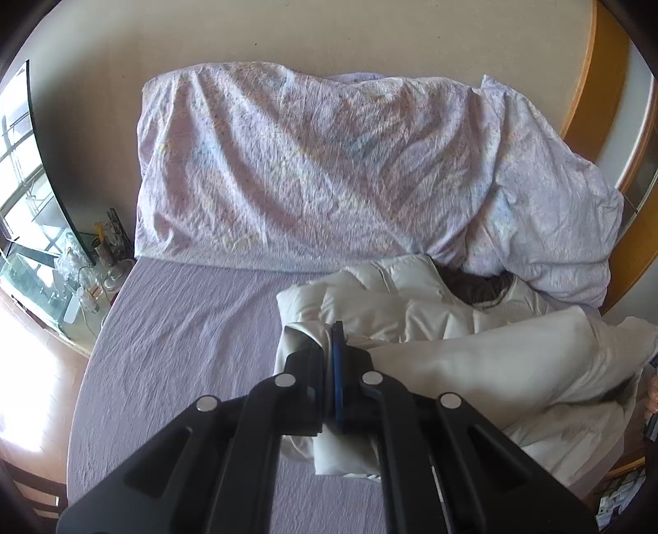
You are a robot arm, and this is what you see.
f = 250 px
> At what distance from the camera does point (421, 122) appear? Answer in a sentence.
In camera coordinates, point (421, 122) has a depth of 289 mm.
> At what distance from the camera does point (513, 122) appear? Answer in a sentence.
In camera coordinates, point (513, 122) has a depth of 289 mm.
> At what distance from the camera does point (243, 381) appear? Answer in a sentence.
In camera coordinates, point (243, 381) has a depth of 267 mm.
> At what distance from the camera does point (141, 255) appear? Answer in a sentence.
In camera coordinates, point (141, 255) has a depth of 357 mm.
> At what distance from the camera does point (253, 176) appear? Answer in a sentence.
In camera coordinates, point (253, 176) has a depth of 321 mm.
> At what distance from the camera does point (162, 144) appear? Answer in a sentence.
In camera coordinates, point (162, 144) has a depth of 289 mm.
